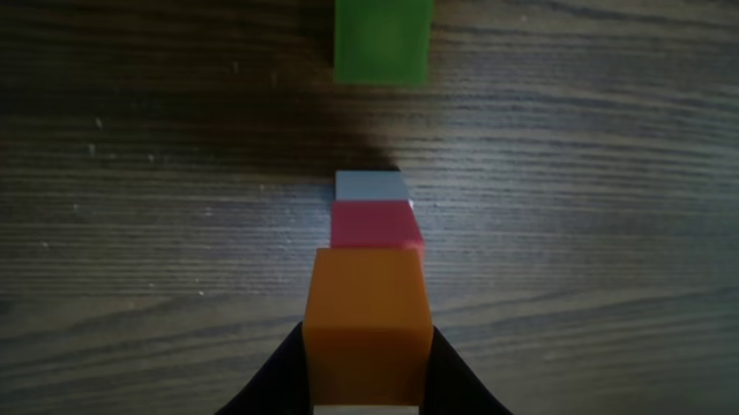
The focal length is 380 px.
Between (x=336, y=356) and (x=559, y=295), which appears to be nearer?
(x=336, y=356)

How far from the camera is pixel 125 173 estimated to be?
0.141 meters

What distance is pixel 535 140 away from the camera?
14.5 centimetres

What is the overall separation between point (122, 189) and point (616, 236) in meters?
0.210

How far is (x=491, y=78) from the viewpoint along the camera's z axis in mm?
134

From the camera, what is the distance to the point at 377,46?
0.338ft

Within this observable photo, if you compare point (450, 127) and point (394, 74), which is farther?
point (450, 127)

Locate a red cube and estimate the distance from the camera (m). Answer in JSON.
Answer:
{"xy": [372, 225], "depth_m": 0.111}

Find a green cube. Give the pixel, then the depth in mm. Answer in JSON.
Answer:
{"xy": [383, 40], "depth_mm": 103}

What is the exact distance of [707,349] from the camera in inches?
8.06

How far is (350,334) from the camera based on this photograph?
0.079 metres

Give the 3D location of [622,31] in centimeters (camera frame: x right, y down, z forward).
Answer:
(9.1, -6.2, 12.9)

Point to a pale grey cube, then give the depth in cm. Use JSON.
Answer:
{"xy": [372, 186], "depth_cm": 13.5}

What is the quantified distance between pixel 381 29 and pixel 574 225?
122 millimetres

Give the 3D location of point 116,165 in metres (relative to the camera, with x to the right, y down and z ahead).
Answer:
(-0.092, -0.016, 0.139)

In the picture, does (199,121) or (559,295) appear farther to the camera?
(559,295)

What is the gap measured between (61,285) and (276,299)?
0.093 meters

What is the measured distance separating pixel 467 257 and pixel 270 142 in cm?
9.8

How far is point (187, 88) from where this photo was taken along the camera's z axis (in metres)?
0.129

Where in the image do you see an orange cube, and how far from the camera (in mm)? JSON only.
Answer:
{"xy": [367, 317], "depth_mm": 81}

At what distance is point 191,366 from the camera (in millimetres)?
187
